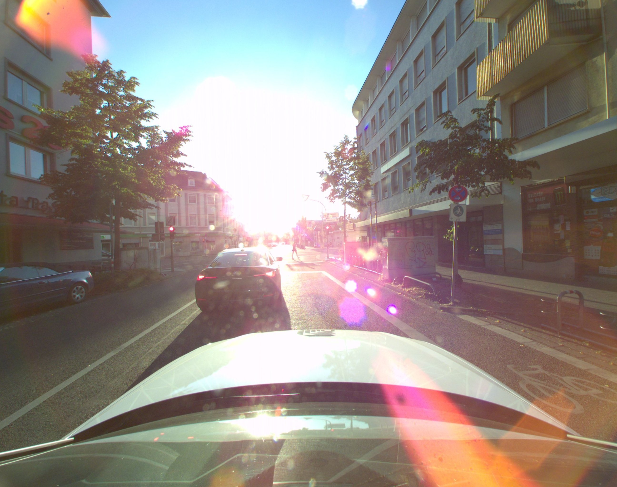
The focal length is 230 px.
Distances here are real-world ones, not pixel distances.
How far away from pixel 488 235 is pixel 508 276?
7.72 feet

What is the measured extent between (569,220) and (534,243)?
4.37 feet

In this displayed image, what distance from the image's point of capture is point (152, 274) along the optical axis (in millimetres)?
10822

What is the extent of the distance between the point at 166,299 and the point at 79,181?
24.5ft

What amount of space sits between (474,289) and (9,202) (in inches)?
681

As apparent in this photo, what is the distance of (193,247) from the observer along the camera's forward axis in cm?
3902

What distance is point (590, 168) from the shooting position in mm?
6731

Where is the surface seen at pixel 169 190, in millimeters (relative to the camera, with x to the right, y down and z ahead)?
(-6518, -2329, 10483)

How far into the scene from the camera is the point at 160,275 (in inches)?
485

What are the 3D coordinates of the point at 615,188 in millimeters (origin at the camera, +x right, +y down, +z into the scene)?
(8138, -1427, 6209)

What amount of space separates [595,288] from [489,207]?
15.4ft

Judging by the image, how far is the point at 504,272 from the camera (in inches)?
366

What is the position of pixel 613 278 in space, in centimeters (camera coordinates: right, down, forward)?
(821, 97, 630)

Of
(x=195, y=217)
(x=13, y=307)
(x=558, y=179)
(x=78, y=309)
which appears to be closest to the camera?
(x=13, y=307)

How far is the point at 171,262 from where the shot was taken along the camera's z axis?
23720mm

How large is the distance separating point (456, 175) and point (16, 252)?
1660cm

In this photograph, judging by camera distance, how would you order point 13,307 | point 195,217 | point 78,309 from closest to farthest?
1. point 13,307
2. point 78,309
3. point 195,217

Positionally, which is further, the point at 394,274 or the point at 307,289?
the point at 394,274

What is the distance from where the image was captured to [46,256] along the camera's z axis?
1075 centimetres

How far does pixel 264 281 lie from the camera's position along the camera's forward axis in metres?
4.75

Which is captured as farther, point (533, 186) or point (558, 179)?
point (533, 186)

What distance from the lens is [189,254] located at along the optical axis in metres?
38.7

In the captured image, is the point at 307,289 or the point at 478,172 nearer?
the point at 478,172
